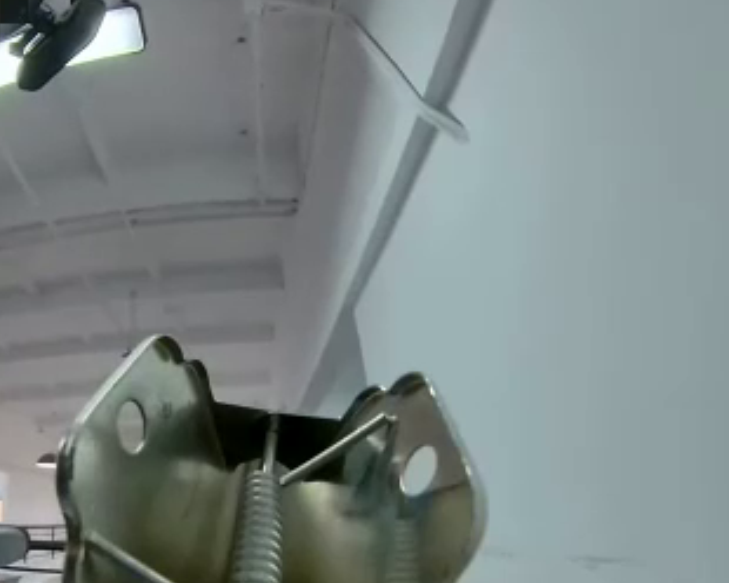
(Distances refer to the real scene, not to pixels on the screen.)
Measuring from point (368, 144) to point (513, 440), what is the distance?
3.977 ft

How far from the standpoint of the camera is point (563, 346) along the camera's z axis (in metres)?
0.67

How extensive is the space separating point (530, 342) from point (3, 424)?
290.42 inches

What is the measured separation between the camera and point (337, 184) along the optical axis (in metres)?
1.94

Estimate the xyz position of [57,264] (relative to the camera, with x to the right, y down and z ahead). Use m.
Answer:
(-2.960, -0.490, 2.783)

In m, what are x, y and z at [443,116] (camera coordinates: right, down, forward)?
(0.224, -0.472, 1.006)

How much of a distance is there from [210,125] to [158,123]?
1.112 ft

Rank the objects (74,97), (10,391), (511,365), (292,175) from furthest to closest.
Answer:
(10,391) > (292,175) > (74,97) > (511,365)

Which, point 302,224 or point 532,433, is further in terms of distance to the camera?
point 302,224

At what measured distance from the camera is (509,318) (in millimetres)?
821

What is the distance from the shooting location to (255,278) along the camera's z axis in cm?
375.4

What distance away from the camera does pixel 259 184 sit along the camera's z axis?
2.53 meters

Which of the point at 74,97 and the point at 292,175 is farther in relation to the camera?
the point at 292,175

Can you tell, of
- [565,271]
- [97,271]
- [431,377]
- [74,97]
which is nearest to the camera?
[565,271]

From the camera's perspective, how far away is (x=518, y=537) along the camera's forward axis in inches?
26.14

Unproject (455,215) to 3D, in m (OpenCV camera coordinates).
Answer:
(0.246, -0.209, 1.033)

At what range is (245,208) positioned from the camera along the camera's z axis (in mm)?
2717

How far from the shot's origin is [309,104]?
2.24 meters

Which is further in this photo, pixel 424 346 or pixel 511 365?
pixel 424 346

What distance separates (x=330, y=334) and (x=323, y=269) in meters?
0.44

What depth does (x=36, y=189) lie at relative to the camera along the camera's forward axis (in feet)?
6.59

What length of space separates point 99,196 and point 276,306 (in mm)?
2549

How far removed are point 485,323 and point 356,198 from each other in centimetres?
97.8
